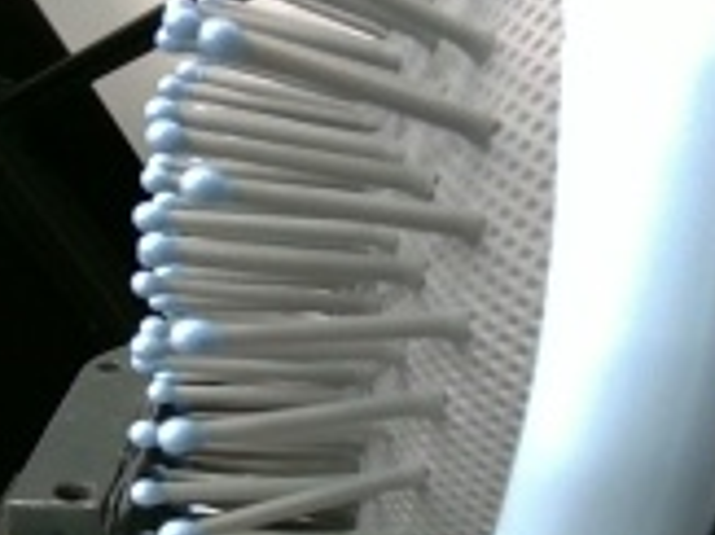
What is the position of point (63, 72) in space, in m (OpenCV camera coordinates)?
(-0.387, -0.254, 1.251)

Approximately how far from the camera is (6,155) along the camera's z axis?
1.337 m

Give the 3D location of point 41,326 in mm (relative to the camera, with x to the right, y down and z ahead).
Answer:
(-499, 94, 1468)

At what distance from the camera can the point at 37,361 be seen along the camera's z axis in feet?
4.784

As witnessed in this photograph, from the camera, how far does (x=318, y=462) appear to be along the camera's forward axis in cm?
7.6

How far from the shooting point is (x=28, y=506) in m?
0.074

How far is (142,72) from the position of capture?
1.566 meters

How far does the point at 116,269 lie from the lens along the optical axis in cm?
144.1

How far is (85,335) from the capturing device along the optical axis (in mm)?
1533

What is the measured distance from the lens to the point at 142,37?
1.153 m

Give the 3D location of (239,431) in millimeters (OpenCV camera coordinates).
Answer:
(-9, 13, 74)

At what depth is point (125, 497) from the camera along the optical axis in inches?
3.01
